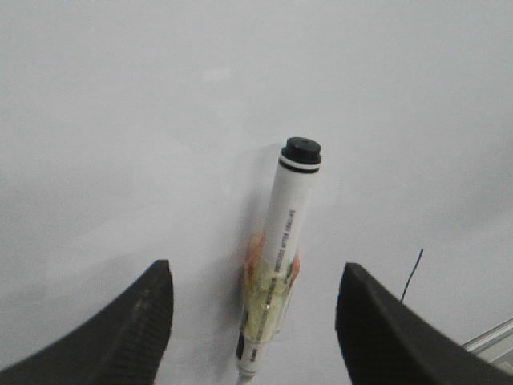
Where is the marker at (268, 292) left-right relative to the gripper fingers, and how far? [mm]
Right 5 millimeters
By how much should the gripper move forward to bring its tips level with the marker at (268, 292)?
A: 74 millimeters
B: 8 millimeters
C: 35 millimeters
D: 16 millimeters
C: 35 millimeters
